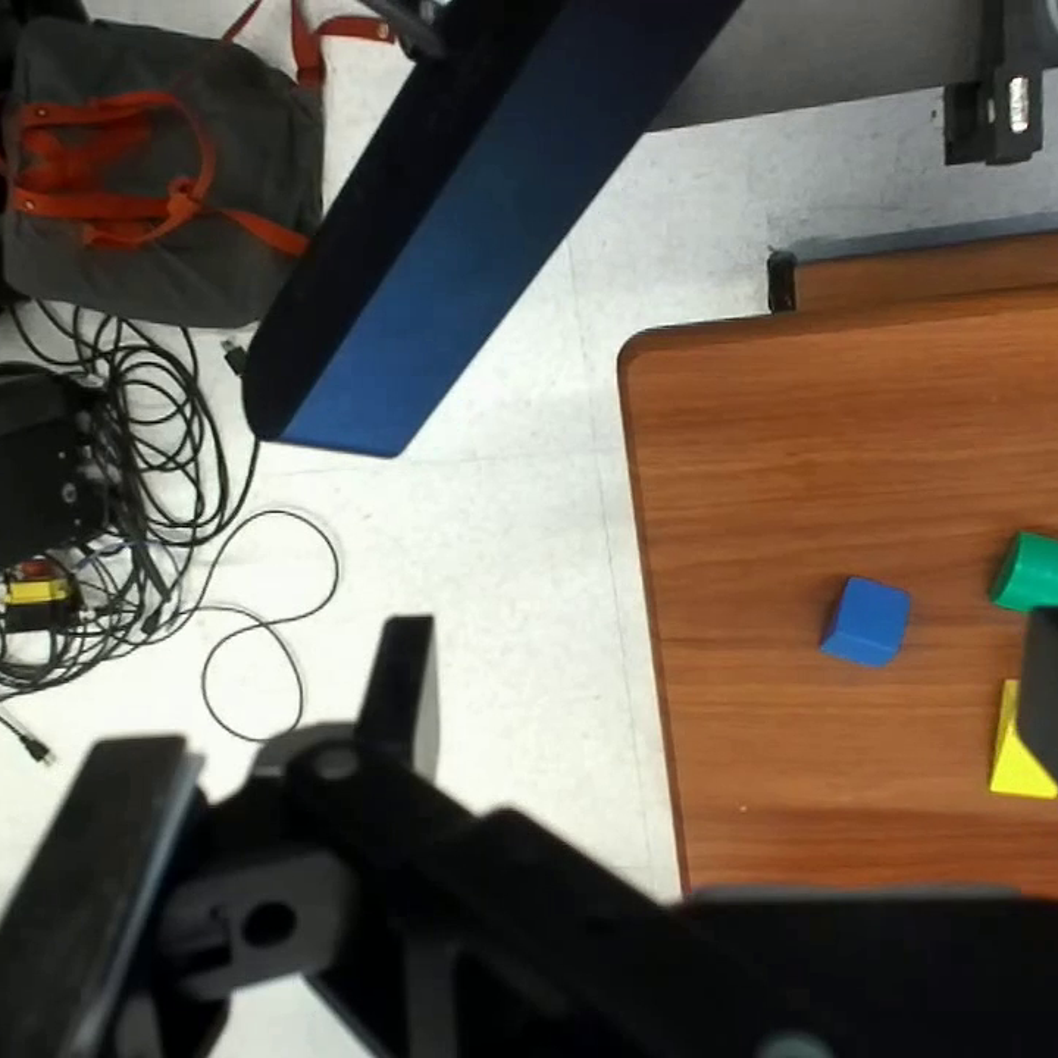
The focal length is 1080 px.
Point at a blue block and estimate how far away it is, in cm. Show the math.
Pixel: (867, 626)
Endpoints: (855, 662), (881, 584)
Apparent size = √((881 - 855)² + (662 - 584)²) = 82 px
Real size ≈ 3.9 cm
Distance = focal length × real size / apparent size = 1080 × 3.9 / 82 = 51.4 cm
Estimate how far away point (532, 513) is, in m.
1.439
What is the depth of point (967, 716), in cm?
52.2
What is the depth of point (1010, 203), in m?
1.166
